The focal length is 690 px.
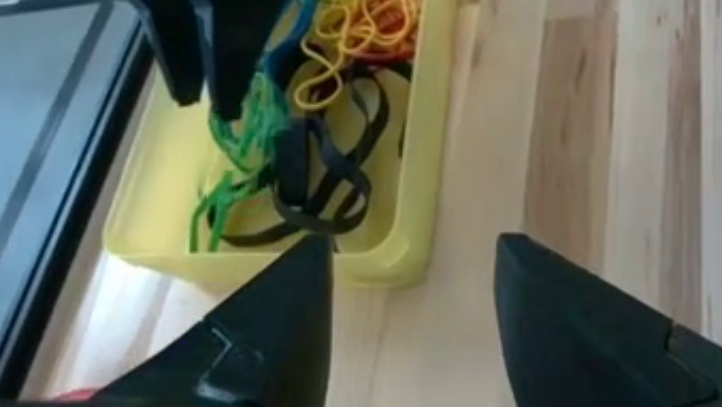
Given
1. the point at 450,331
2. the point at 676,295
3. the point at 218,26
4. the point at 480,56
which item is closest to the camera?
the point at 218,26

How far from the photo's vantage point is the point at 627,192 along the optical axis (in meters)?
0.357

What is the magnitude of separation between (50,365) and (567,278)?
1.508 ft

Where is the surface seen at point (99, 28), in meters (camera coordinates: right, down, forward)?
(-0.868, -0.579, 2.248)

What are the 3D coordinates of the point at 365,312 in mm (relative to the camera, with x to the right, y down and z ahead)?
(2, 60, 393)

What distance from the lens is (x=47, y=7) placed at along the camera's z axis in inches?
96.24

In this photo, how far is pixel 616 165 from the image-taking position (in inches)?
14.43

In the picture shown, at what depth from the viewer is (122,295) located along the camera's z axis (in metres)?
0.473

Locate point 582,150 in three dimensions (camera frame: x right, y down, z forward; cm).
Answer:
(12.2, -3.0, 37.8)

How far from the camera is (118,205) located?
418 mm

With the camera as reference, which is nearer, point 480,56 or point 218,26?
point 218,26

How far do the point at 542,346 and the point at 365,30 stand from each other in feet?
1.290

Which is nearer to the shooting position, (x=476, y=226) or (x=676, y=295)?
(x=676, y=295)

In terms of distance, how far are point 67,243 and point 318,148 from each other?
20.6 cm

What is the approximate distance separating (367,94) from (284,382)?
38.7cm

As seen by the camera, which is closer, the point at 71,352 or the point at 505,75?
the point at 505,75

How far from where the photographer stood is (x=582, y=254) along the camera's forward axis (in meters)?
0.354

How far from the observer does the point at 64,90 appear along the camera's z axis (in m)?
2.178

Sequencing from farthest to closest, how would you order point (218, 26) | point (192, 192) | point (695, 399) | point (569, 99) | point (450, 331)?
point (192, 192), point (569, 99), point (450, 331), point (218, 26), point (695, 399)

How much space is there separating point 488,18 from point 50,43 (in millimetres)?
2254

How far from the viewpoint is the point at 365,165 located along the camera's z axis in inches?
16.81

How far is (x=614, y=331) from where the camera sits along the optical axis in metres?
0.074

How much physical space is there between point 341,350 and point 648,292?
0.537 feet
